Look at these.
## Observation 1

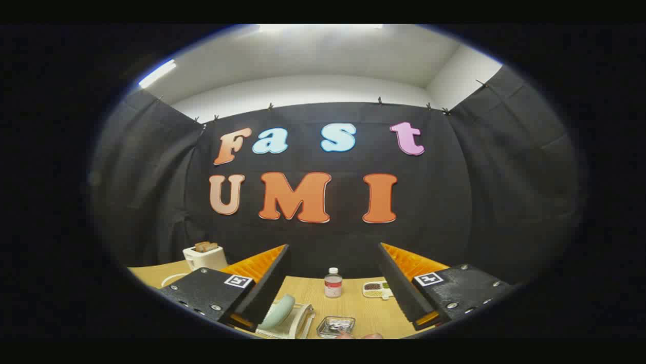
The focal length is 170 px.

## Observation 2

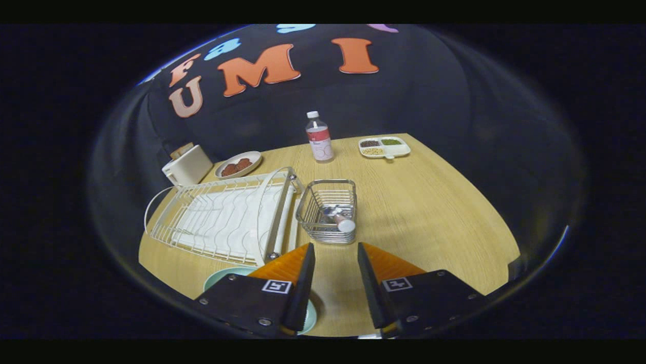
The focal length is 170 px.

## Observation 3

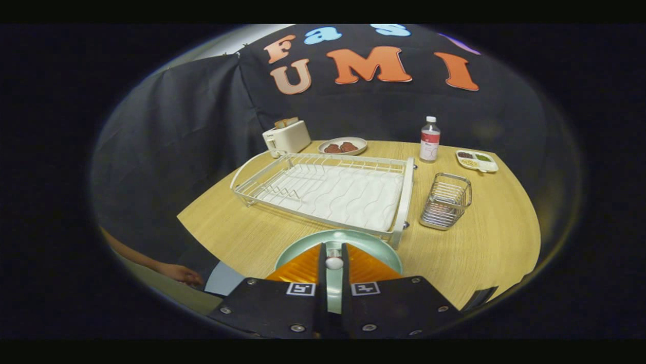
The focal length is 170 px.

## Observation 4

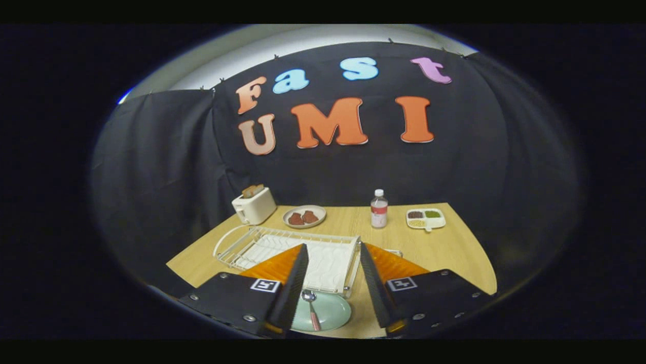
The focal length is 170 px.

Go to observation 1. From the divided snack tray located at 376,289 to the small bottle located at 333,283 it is 23.6 cm.
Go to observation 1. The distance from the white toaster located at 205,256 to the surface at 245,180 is 47.6 cm.
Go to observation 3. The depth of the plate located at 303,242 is 28.3 cm.
